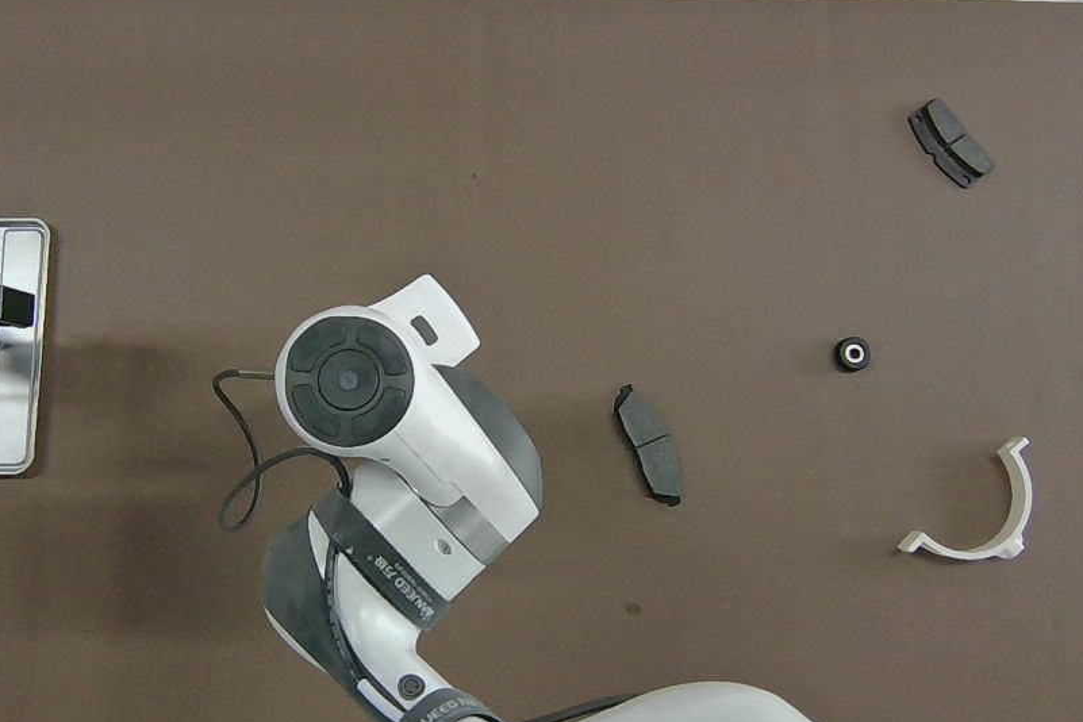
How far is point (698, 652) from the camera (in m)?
0.85
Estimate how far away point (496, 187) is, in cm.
89.9
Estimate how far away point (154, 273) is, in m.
0.89
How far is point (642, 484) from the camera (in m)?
0.86
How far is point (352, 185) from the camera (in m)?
0.90
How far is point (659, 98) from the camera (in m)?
0.92
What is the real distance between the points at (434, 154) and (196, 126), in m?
0.23
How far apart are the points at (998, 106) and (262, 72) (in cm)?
73.3
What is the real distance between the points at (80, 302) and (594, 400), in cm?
49.8
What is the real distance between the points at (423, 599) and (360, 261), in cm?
43.5
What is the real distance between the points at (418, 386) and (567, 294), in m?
0.42
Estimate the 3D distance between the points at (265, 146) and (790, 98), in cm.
52.1
